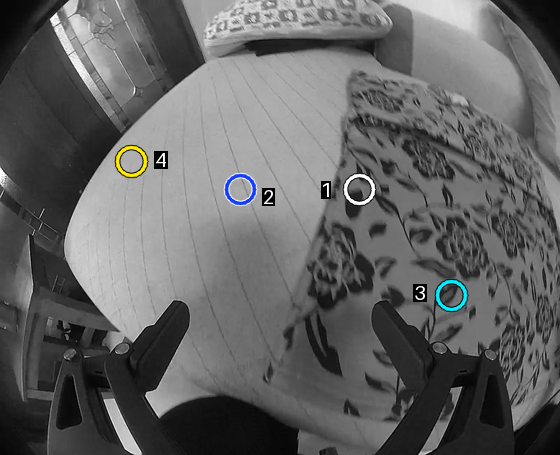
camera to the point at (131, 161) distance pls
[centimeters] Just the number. 37.0
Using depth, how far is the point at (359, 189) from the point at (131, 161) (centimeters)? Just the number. 45.0
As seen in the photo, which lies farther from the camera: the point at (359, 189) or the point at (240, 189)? point at (240, 189)
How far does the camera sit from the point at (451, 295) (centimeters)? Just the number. 15.4
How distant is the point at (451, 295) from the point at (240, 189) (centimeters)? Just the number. 26.6
